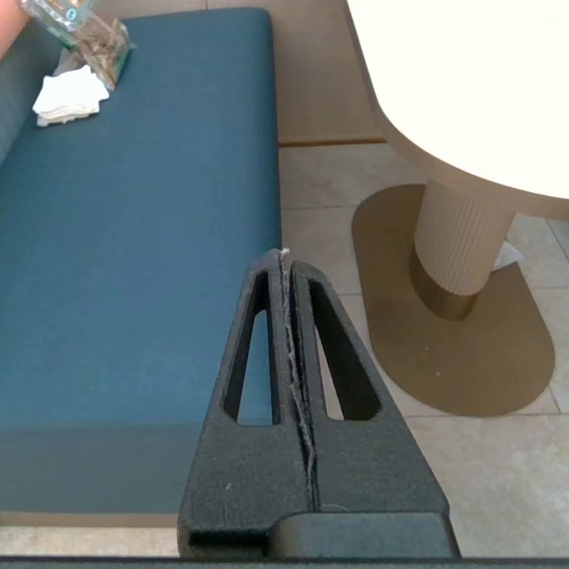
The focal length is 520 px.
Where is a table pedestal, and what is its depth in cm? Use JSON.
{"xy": [459, 245], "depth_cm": 103.6}
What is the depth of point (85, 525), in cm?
91.7
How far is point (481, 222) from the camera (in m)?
0.972
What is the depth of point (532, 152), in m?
0.384
